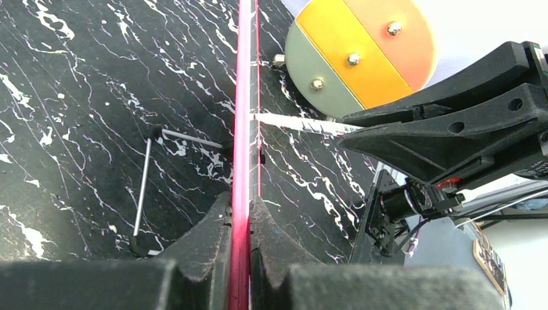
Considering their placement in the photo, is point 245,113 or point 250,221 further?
point 245,113

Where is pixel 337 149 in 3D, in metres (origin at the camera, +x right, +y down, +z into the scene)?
(0.125, -0.010, 0.683)

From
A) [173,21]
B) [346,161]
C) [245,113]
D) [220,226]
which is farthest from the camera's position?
[346,161]

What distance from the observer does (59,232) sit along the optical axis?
28.9cm

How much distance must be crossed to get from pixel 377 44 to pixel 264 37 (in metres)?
0.226

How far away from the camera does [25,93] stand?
31.8 centimetres

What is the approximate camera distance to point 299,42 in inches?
23.22

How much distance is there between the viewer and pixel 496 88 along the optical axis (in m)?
0.230

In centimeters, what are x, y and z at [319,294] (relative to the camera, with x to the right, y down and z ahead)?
(0.4, 1.3, 3.1)

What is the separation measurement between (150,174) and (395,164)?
25.8 centimetres

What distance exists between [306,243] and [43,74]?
402 mm

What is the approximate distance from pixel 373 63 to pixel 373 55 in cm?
1.4

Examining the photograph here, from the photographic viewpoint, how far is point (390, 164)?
0.925 feet

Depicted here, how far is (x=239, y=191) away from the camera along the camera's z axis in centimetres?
12.1

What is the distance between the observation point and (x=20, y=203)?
27.8 cm

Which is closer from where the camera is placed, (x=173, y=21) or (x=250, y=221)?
(x=250, y=221)

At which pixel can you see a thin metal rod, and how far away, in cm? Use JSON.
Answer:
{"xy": [142, 185], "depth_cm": 36.4}

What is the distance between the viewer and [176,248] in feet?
0.273
